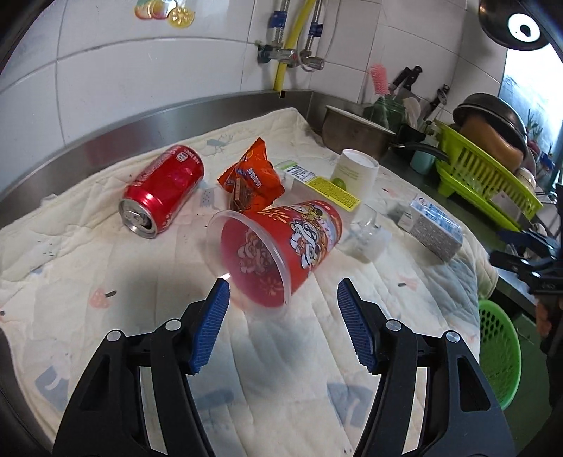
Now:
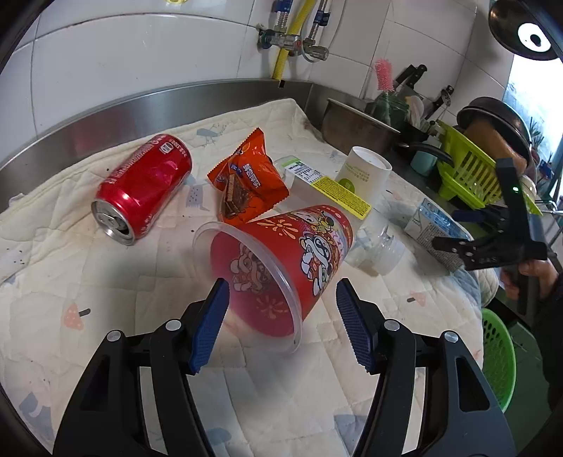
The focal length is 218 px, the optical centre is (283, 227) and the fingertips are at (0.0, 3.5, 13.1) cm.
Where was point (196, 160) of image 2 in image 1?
[207, 167]
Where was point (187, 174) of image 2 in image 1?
[200, 179]
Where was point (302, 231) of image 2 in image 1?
[292, 218]
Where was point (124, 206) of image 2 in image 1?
[149, 204]
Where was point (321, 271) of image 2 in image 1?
[308, 249]
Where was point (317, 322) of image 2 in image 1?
[312, 299]
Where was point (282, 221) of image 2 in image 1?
[277, 210]
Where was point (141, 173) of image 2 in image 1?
[162, 178]
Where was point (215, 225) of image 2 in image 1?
[225, 212]
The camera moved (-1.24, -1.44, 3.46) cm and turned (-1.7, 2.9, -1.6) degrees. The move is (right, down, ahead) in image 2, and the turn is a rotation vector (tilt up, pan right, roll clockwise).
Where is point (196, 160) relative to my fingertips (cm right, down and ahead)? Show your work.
Match in image 1: (207, 167)
Lens distortion: small
With the camera's turn undone = (207, 167) rotated by (1.7, -2.9, 1.6) degrees = (196, 156)
Disparity in y = 156 - 160 = -4 px, too small to triangulate
Depth ≈ 28.1 cm
Right of the camera ≈ -12.4 cm
Down from the camera ≈ -9.5 cm
From the fingertips = (right, down, depth) - fingertips = (-12.4, -9.5, 28.1) - (0.0, 3.5, 13.1) = (-12.4, -13.0, 15.0) cm
Between the fingers? no
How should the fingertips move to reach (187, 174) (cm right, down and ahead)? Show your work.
Match in image 1: (200, 179)
Lens distortion: small
With the camera's turn undone = (200, 179) rotated by (1.7, -2.9, 1.6) degrees = (188, 169)
Disparity in y = 169 - 174 = -5 px, too small to triangulate
Depth ≈ 21.6 cm
Right of the camera ≈ -10.4 cm
Down from the camera ≈ -5.7 cm
From the fingertips = (right, down, depth) - fingertips = (-10.4, -5.7, 21.6) - (0.0, 3.5, 13.1) = (-10.4, -9.2, 8.5) cm
Between the fingers? no
